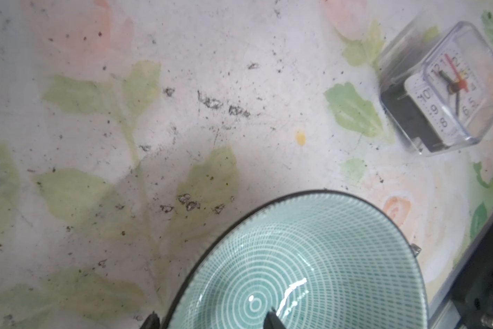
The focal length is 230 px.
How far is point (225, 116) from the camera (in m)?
0.130
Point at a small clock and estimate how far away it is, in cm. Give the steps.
Location: (447, 91)
Opposite edges: (422, 59), (482, 135)
Size in pixels = sqrt((482 - 422)**2 + (135 - 59)**2) = 97 px
Actual size ~ 6.0 cm
Depth = focal length * actual size / size in pixels = 230 * 6.0 / 97 = 14.2 cm
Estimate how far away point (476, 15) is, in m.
0.195
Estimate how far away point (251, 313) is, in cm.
12.3
